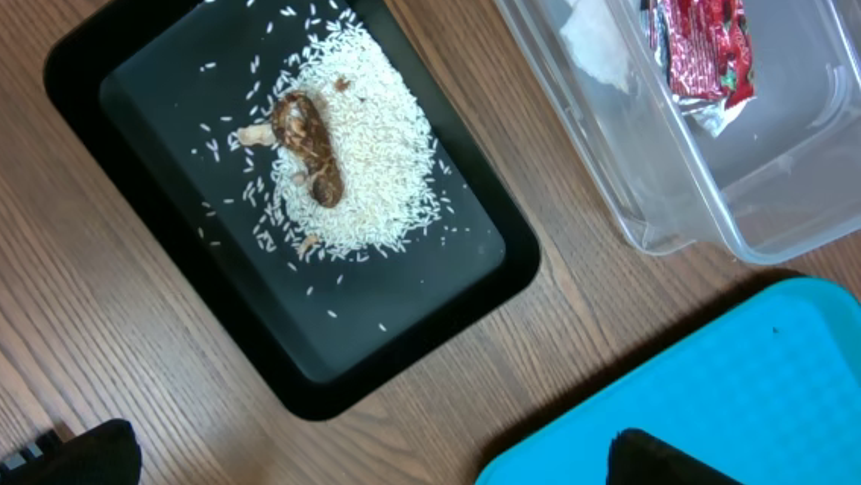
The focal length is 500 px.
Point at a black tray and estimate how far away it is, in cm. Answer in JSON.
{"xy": [134, 95], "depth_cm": 31.3}
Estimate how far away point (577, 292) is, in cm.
34.1
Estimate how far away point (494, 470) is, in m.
0.356
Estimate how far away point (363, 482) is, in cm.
35.8
